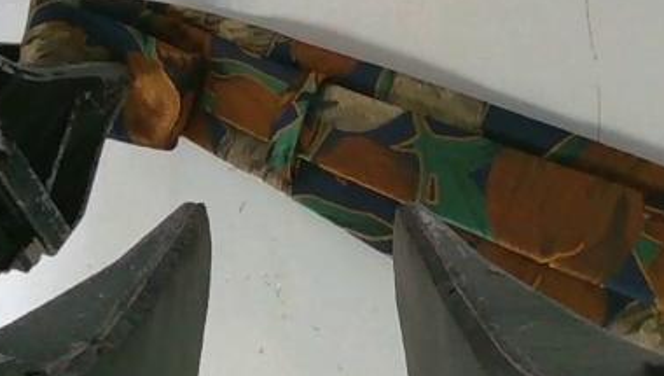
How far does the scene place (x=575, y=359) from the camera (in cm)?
7.5

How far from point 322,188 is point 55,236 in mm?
99

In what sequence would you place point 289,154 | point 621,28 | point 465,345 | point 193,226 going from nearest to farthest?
point 465,345 < point 193,226 < point 621,28 < point 289,154

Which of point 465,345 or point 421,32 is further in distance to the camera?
point 421,32

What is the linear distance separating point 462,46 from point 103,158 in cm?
20.1

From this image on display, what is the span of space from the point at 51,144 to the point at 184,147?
0.315 feet

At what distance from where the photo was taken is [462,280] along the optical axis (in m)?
0.10

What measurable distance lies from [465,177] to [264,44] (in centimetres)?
10.4

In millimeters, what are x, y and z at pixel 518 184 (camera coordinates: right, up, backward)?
(61, 2, -250)

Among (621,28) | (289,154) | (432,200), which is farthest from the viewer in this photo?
(289,154)

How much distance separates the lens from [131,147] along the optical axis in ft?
1.21

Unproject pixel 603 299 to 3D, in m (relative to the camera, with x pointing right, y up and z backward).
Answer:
(0.082, -0.033, -0.234)

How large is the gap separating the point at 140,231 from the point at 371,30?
0.16m

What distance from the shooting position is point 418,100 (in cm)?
27.4

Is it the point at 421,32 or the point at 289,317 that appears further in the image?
the point at 289,317

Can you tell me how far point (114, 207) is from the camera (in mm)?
379

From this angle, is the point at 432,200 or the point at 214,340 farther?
the point at 214,340

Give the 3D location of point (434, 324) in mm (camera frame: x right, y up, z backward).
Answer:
(14, -18, -105)

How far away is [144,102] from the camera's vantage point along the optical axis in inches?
11.98

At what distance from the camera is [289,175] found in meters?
0.30

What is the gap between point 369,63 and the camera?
287 mm

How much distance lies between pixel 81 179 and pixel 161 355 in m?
0.19

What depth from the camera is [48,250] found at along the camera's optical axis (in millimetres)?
256
